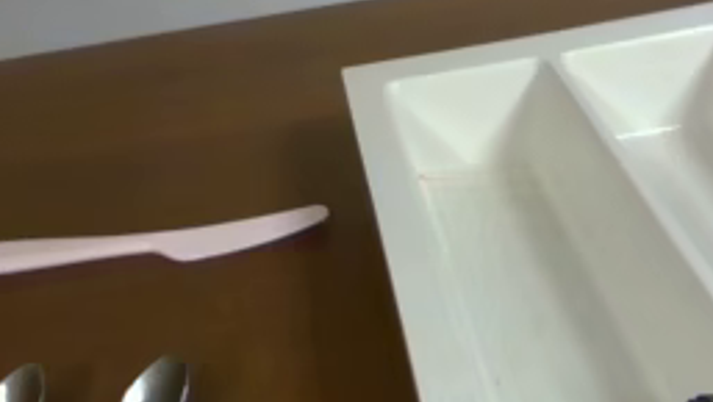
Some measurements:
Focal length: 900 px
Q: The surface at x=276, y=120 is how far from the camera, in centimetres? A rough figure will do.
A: roughly 49 centimetres
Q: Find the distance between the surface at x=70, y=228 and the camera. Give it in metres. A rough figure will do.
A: roughly 0.43 metres
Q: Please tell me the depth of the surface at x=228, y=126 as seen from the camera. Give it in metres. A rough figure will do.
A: roughly 0.50 metres
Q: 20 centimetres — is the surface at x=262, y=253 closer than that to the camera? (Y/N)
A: N
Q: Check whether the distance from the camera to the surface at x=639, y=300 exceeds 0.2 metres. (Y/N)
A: Y
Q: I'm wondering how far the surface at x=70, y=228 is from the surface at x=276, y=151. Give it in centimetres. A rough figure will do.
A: roughly 11 centimetres
